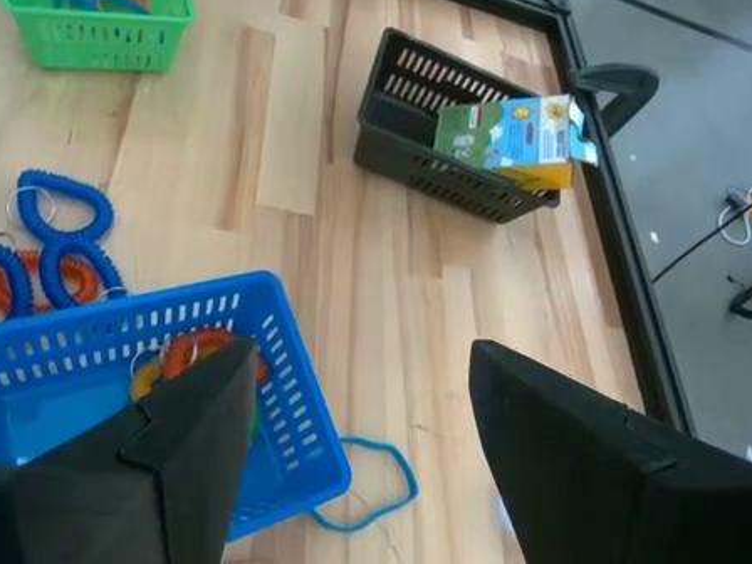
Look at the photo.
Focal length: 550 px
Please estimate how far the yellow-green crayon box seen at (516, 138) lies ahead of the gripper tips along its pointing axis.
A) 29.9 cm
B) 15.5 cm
A)
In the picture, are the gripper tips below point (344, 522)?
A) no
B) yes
A)
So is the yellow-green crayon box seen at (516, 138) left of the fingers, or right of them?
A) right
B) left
A)
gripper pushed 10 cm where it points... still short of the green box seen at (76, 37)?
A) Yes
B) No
A)
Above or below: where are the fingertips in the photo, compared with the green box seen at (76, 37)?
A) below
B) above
A)
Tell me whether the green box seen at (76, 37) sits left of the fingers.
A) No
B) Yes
B)
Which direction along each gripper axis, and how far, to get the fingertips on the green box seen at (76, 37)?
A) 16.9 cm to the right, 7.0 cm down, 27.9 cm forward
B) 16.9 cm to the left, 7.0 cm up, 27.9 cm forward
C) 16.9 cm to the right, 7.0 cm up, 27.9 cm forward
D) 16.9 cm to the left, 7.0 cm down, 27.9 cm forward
B)
